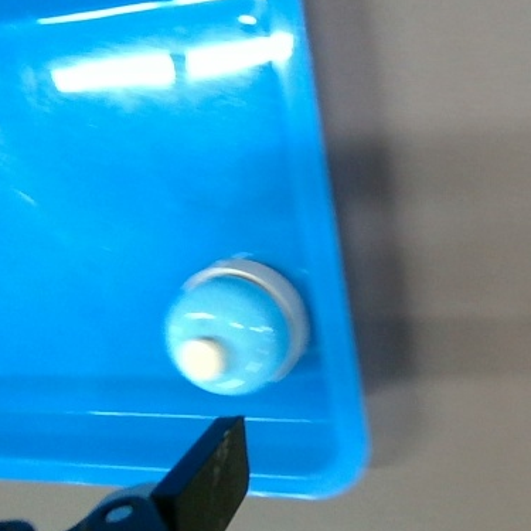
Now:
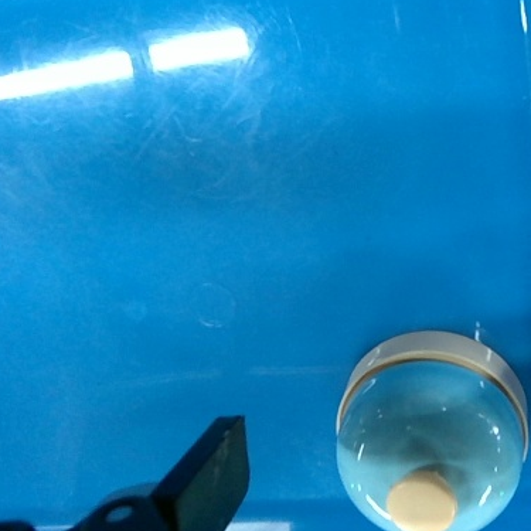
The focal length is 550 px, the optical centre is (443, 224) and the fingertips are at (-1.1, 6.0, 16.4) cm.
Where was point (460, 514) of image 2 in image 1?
[228, 370]
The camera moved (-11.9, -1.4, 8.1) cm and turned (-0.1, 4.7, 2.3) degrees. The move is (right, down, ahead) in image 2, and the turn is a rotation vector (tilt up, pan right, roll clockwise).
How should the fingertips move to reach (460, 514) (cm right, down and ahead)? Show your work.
In image 1: (228, 370)
Lens distortion: small
With the camera's turn undone = (228, 370) rotated by (0.1, -4.7, -2.3) degrees = (181, 384)
Shift in x = 181 − 460 = -279 px
Pixels from centre = 181 − 443 = -262 px
Depth = (focal length × move right − pixels from centre × move ahead) / shift = (550 × (-11.9) − (-262) × 8.1) / (-279) = (-6545 − (-2122.2)) / (-279) = -4422.8 / (-279) = 15.9 cm
Right of the camera = (x − centre x) × depth / focal length = (460 − 443) × 15.9 / 550 = 0.5 cm
Down from the camera = (y − centre y) × depth / focal length = (514 − 224) × 15.9 / 550 = 8.4 cm
From the fingertips = (right, down, depth) − fingertips = (0.5, 8.4, 15.9) − (-1.1, 6.0, 16.4) = (1.6, 2.4, -0.5) cm
Is that point where the fingertips would close? no
